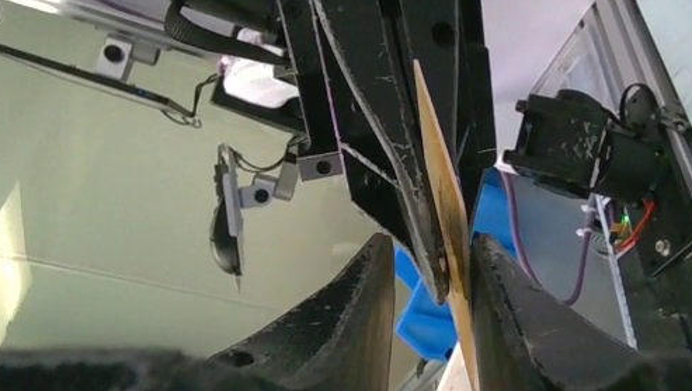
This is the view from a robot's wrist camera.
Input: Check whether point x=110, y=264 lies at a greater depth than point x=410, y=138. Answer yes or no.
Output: yes
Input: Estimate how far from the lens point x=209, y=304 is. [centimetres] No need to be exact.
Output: 176 centimetres
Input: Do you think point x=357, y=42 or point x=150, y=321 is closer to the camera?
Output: point x=357, y=42
